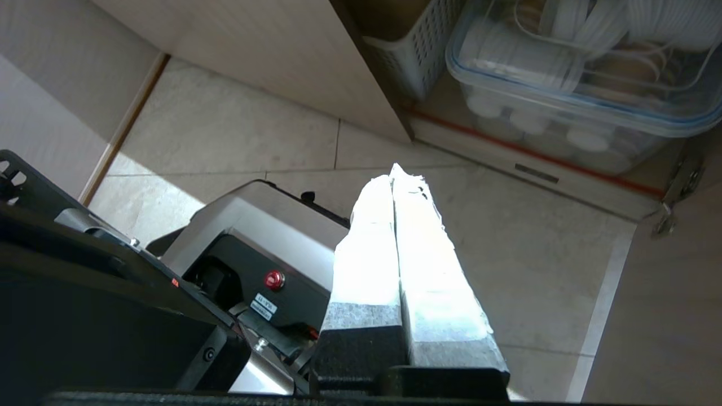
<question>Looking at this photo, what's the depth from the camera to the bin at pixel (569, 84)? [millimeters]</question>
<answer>420 mm</answer>
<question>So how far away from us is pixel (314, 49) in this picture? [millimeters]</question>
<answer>497 mm</answer>
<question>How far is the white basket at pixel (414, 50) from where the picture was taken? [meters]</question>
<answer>0.562 m</answer>
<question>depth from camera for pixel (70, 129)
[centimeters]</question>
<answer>100.5 cm</answer>
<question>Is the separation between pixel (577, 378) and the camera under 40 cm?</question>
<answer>no</answer>
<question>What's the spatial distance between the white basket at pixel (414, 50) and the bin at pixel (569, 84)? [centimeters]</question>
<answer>23.6 cm</answer>
